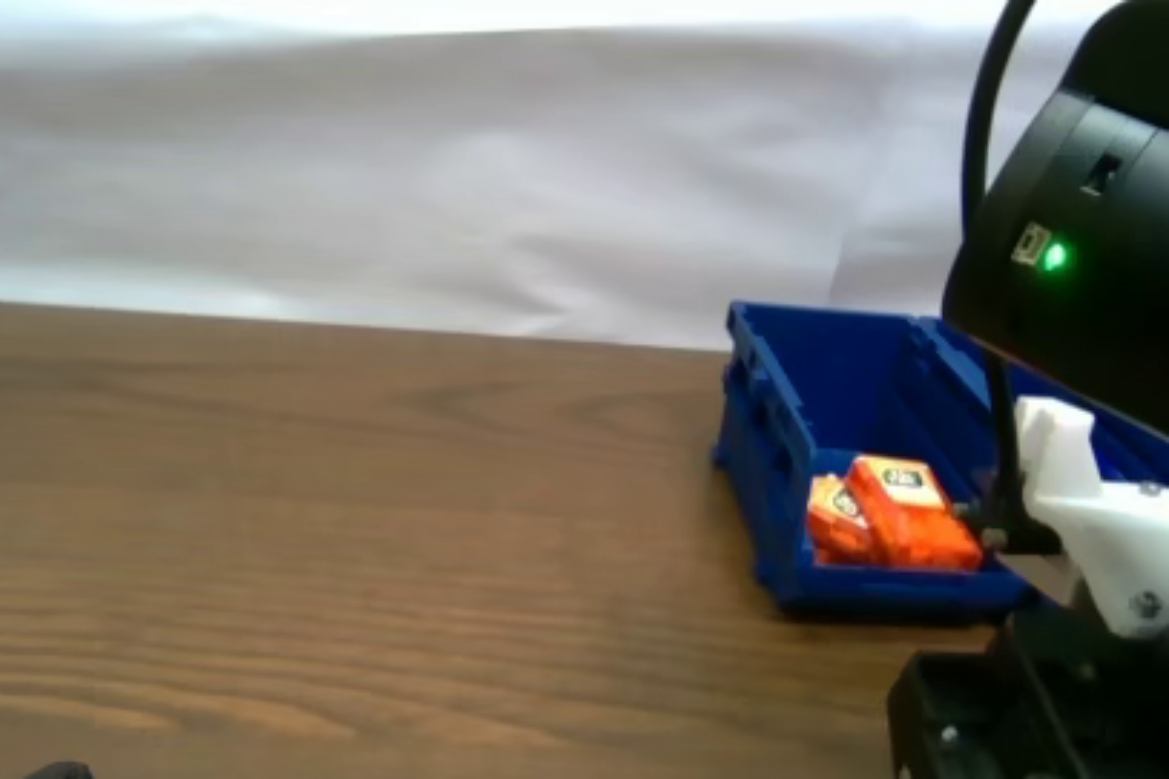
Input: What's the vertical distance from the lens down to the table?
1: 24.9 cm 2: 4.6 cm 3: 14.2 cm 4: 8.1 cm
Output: 1
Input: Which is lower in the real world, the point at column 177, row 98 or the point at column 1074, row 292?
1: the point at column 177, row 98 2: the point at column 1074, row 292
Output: 1
